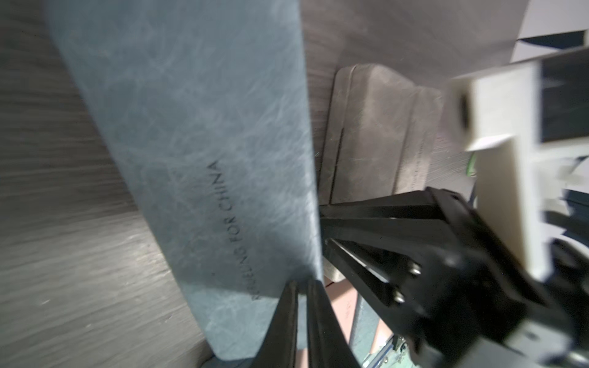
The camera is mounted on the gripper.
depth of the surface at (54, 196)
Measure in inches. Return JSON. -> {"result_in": 3.2}
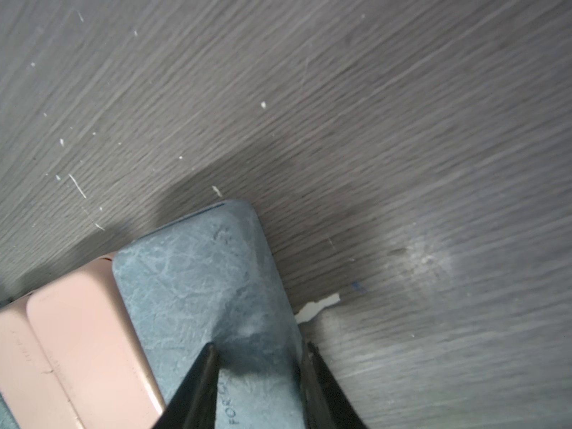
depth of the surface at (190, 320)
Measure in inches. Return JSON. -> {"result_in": 3.4}
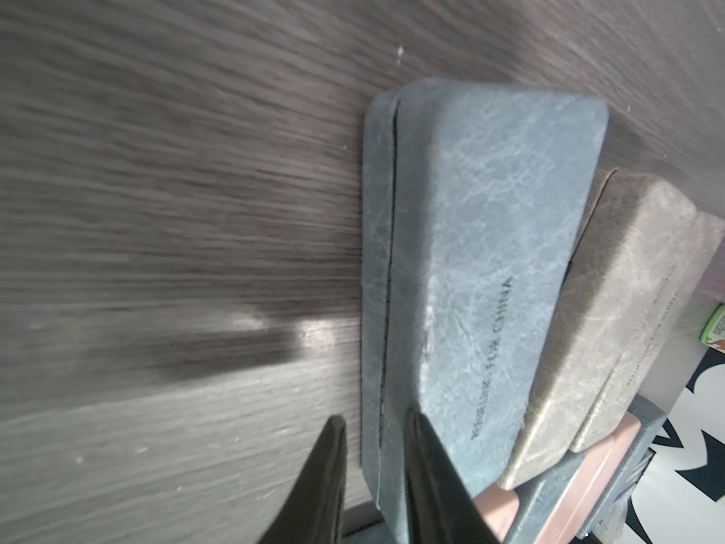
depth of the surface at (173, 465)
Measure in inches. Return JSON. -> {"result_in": 3.8}
